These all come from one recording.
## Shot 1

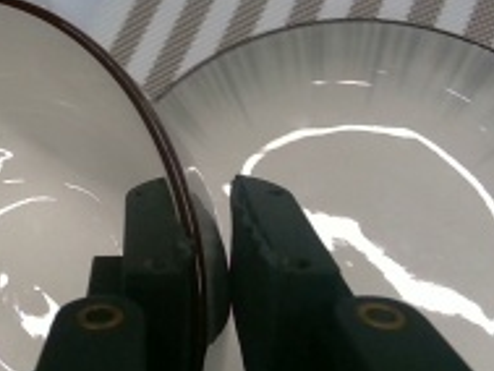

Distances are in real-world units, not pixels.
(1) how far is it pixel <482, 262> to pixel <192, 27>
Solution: 0.15 meters
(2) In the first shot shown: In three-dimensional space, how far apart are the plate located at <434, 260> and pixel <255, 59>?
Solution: 0.10 meters
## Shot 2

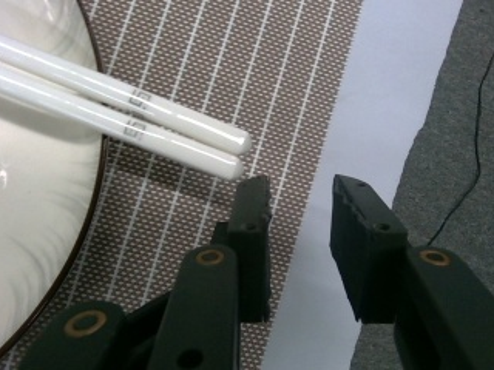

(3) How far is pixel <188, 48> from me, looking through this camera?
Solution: 0.14 meters
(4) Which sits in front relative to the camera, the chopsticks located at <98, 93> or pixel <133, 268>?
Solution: The chopsticks located at <98, 93>
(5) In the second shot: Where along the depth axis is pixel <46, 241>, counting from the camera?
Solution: 0.12 meters
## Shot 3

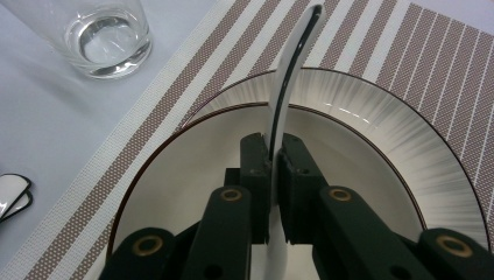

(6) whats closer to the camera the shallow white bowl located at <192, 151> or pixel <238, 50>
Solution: The shallow white bowl located at <192, 151>
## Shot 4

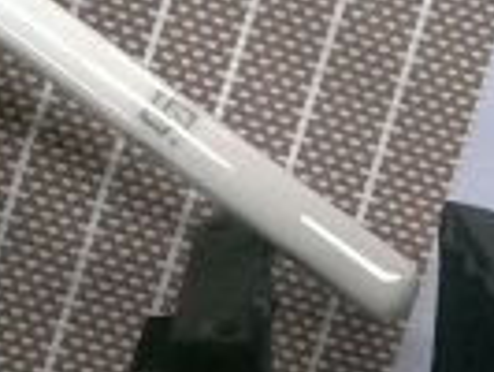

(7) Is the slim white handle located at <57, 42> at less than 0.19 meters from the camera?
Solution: Yes
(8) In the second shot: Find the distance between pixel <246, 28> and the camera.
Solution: 0.14 meters
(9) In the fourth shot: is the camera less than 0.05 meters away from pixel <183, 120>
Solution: No
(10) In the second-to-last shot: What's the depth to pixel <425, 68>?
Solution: 0.20 meters
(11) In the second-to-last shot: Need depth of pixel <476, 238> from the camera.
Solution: 0.14 meters
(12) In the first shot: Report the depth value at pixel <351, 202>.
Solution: 0.23 meters
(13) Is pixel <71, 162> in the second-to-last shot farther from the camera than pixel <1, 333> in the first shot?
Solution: Yes
